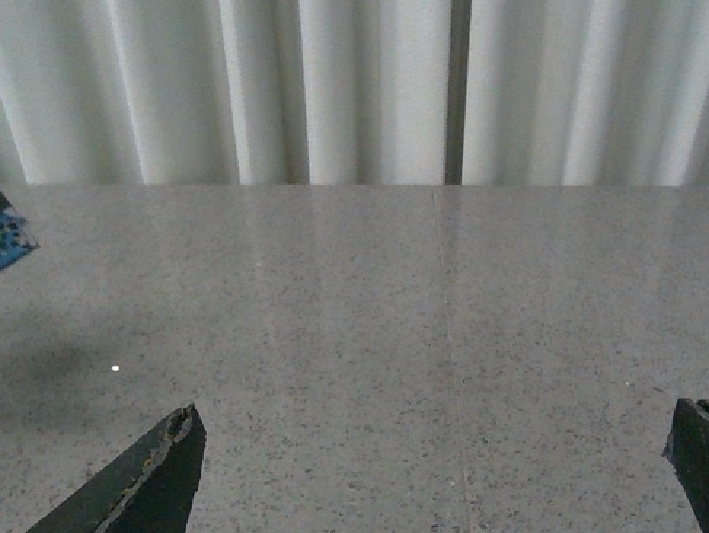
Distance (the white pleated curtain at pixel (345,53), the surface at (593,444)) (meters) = 0.492
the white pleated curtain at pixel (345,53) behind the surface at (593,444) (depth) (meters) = 0.337
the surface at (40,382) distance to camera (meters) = 0.365
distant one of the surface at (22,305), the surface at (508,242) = surface at (508,242)
